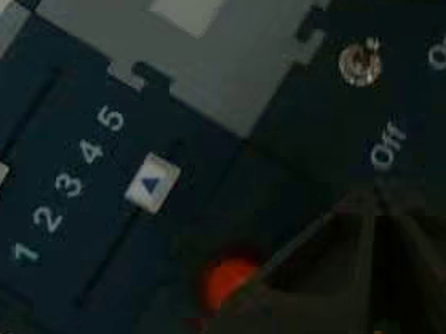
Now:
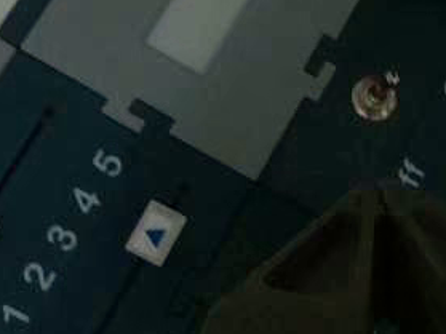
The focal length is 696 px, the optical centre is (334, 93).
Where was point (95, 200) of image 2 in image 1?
[98, 152]
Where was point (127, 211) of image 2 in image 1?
[127, 162]
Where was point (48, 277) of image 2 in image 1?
[55, 220]
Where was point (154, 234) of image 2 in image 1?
[149, 182]
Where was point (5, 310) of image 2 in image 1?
[17, 248]
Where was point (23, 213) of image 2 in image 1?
[34, 161]
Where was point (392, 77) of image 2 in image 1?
[373, 43]
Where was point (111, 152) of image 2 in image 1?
[114, 109]
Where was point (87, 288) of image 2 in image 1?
[90, 231]
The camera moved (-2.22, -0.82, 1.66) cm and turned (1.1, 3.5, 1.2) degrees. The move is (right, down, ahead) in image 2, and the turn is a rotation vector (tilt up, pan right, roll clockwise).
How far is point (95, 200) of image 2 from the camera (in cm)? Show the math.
Match in image 1: (98, 152)
Lens distortion: small
Without the rotation = (98, 152) rotated by (-1.1, -3.5, -1.2) degrees = (51, 173)
Disparity in x = 51 - 95 = -44 px
Pixels from centre = 51 - 334 = -283 px
Depth = (focal length * move right - pixels from centre * move ahead) / disparity = (696 * (-2.22) - (-283) * 1.66) / (-44) = (-1545.12 - (-469.78)) / (-44) = -1075.34 / (-44) = 24.4 cm
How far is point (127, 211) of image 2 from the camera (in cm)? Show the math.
Match in image 1: (127, 162)
Lens distortion: small
Without the rotation = (127, 162) rotated by (-1.1, -3.5, -1.2) degrees = (81, 182)
Disparity in x = 81 - 127 = -46 px
Pixels from centre = 81 - 334 = -253 px
Depth = (focal length * move right - pixels from centre * move ahead) / disparity = (696 * (-2.22) - (-253) * 1.66) / (-46) = (-1545.12 - (-419.98)) / (-46) = -1125.14 / (-46) = 24.5 cm
